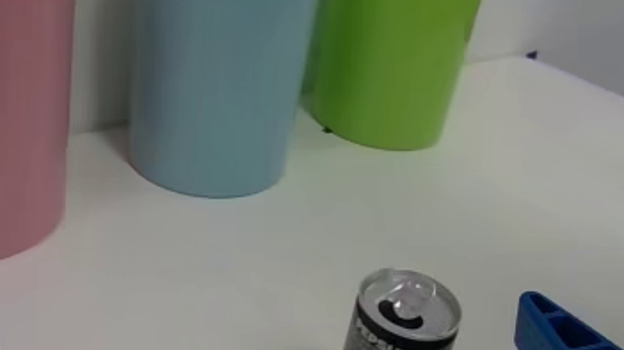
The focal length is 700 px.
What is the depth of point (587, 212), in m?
0.68
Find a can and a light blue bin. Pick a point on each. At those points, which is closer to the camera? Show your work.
Can: at (399, 342), depth ≈ 33.3 cm
Light blue bin: at (224, 22), depth ≈ 53.8 cm
Compare the depths: 33.3 < 53.8
Closer to the camera: can
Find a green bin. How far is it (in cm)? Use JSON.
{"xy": [397, 15], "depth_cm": 68.1}
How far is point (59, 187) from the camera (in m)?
0.53
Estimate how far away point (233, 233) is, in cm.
56.9
